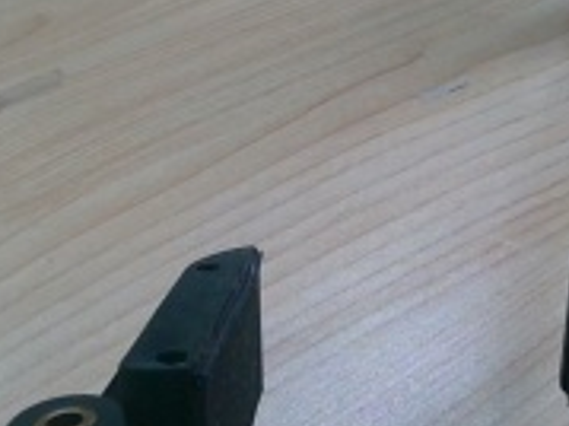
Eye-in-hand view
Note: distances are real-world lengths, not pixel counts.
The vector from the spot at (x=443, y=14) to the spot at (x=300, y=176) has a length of 9.4 centimeters.
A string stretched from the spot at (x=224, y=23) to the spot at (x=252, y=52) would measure 2.1 centimeters.
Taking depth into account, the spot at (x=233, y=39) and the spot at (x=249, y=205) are 7.9 centimeters apart.
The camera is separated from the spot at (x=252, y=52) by 22.9 centimeters.
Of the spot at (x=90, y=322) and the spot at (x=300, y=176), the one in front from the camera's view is the spot at (x=90, y=322).
